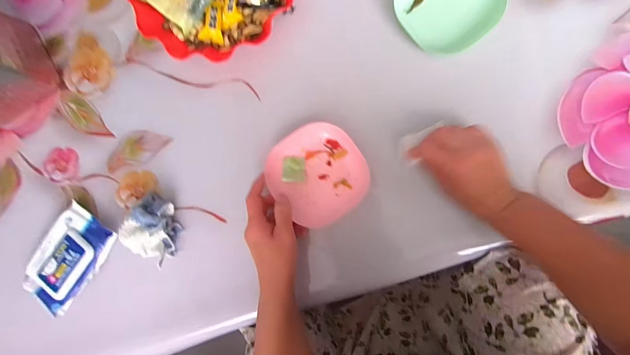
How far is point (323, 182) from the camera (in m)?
0.40
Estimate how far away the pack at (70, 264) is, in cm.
45.6
